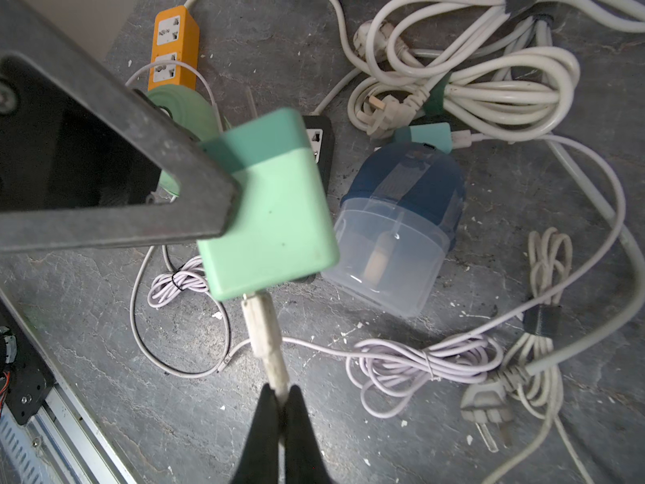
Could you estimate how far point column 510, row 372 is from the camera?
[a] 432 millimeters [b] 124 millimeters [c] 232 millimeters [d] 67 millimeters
[c] 232 millimeters
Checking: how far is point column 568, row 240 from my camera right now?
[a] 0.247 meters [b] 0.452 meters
[a] 0.247 meters
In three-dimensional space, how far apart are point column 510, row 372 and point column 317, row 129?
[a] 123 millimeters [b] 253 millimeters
[b] 253 millimeters
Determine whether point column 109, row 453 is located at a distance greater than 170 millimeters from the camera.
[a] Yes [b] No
[a] Yes
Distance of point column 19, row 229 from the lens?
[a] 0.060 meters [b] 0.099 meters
[a] 0.060 meters
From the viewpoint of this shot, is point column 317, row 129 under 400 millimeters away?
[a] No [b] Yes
[b] Yes
